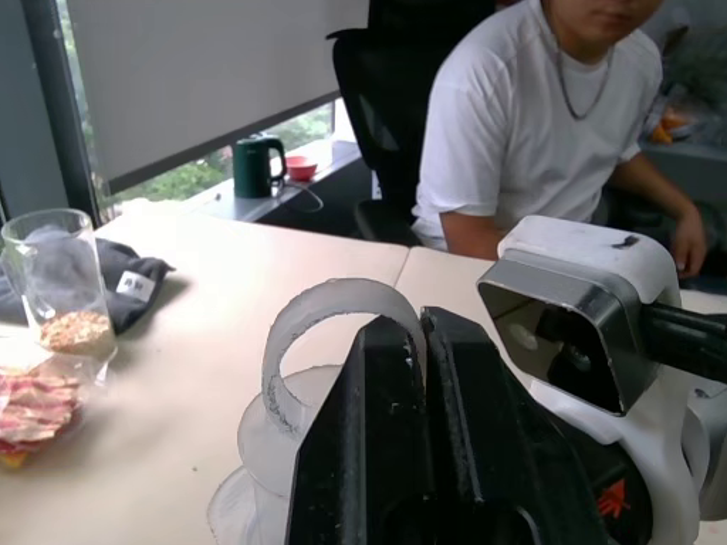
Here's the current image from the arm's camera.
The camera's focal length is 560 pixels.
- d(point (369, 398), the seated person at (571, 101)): 0.954 m
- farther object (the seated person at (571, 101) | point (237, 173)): point (237, 173)
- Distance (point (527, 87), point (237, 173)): 0.777 m
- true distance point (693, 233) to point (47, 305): 1.076 m
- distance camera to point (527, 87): 0.875 m
